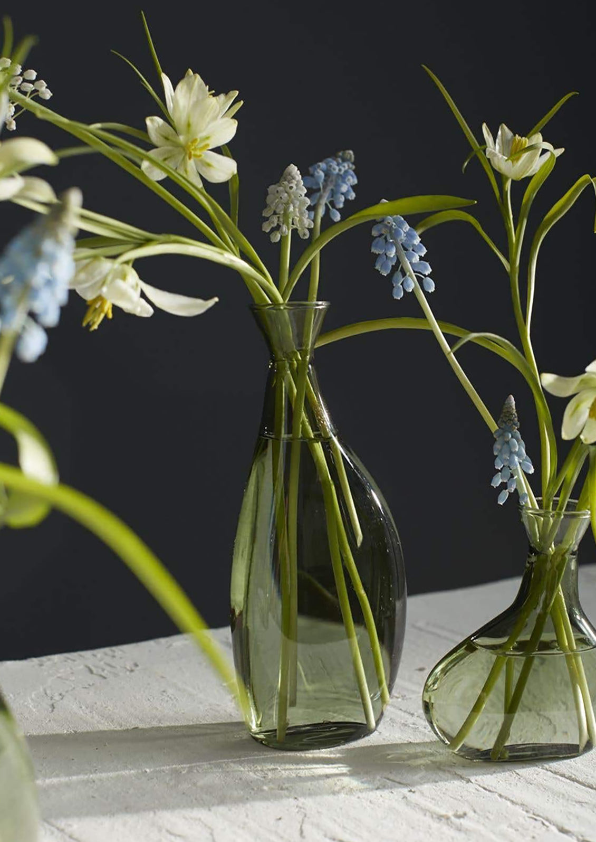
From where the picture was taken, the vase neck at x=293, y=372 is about 82.1 cm away.
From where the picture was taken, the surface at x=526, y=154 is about 79.9 cm away.
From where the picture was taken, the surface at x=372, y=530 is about 82.7 cm away.
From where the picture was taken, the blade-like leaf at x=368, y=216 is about 76.2 cm away.
